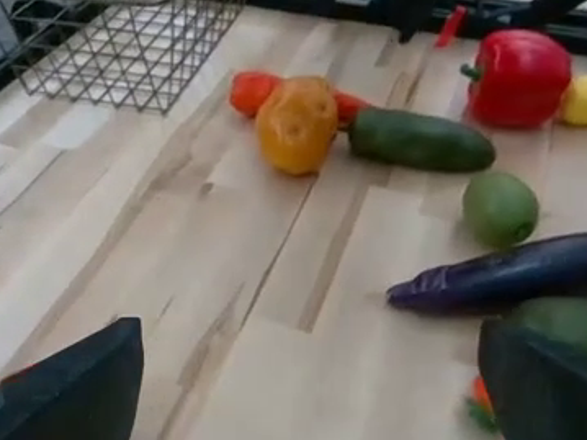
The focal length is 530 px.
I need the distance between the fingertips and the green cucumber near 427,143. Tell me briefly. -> 366 mm.
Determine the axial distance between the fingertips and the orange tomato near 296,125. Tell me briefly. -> Something like 334 mm.
